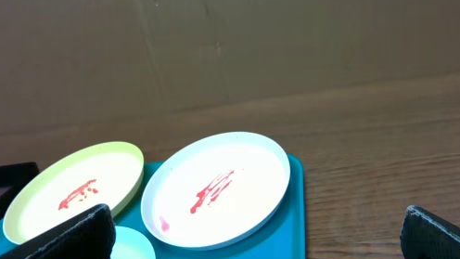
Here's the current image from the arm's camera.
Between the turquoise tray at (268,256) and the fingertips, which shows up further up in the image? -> the fingertips
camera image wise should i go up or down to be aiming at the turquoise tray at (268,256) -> down
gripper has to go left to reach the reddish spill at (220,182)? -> yes
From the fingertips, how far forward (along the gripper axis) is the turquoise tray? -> about 5.2in
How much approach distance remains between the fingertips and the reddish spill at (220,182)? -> about 9.6in
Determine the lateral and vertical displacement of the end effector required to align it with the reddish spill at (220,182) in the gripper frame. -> 1.9in left / 6.8in down
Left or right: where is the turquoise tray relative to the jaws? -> right
